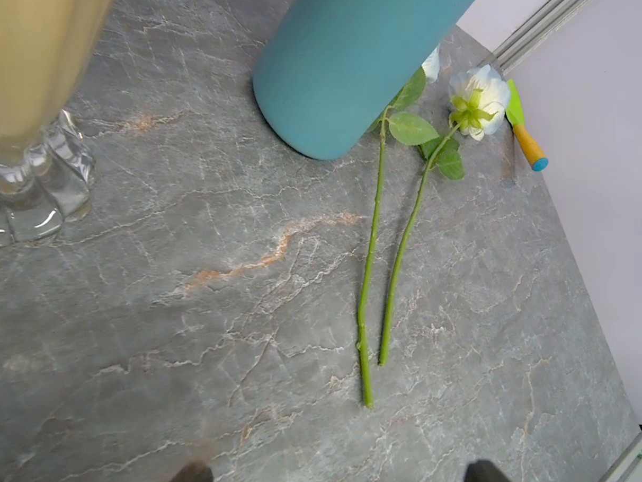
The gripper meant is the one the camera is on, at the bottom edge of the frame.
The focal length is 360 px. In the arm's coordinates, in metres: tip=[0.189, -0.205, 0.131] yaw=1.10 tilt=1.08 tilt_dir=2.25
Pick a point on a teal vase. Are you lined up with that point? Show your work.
Teal vase: at (366, 22)
Going straight down, the gripper lands at: (191, 474)
Error right in the image ≈ 0.029 m
Error up in the image ≈ 0.227 m
Image right, in the arm's axes = (cos(yaw), sin(yaw)) = (cos(1.10), sin(1.10)) = (0.454, 0.891)
Image up, in the arm's axes = (-sin(yaw), cos(yaw)) = (-0.891, 0.454)
Move = error right * image right + error up * image up = 0.029 * (0.454, 0.891) + 0.227 * (-0.891, 0.454) = (-0.189, 0.129) m
Target = tip + move = (0.189, -0.205) + (-0.189, 0.129) = (0.000, -0.076) m
Distance to move = sqrt((-0.189)^2 + 0.129^2) = 0.229 m
Lined up (within 0.02 m)? 0.229 >= 0.02, so no
